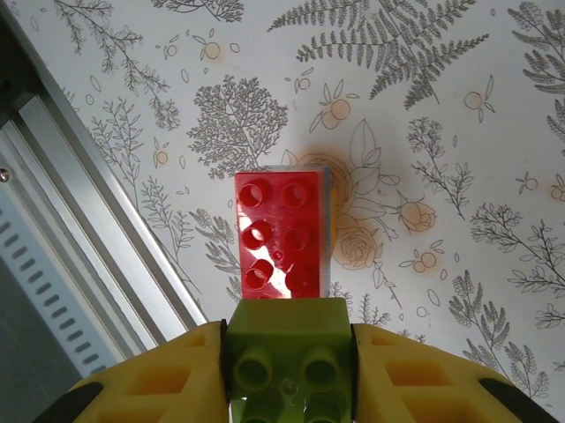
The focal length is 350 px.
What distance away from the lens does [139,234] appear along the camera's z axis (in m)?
0.235

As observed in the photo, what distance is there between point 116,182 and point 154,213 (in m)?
0.034

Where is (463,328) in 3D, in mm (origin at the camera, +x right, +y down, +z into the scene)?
(103, 68, 197)

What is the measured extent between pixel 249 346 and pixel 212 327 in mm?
12

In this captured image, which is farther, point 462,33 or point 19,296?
point 19,296

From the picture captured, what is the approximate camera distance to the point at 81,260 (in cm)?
25.1

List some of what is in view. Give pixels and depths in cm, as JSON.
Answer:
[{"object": "red oblong brick", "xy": [281, 233], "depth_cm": 12.9}, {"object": "green brick", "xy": [287, 353], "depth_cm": 8.2}]

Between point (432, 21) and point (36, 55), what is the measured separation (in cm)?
24.4

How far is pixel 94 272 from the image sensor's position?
251mm

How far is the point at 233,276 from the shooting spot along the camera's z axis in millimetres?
225

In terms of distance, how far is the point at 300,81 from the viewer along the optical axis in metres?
0.190

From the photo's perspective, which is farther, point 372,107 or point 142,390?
point 372,107

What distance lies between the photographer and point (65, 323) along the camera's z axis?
267 millimetres

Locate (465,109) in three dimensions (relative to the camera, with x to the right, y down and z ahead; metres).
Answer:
(0.092, -0.052, 0.175)

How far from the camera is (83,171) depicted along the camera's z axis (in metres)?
0.235

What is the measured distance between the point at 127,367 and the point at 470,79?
0.189 meters

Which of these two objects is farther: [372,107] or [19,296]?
[19,296]

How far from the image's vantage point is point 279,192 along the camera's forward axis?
0.126 m
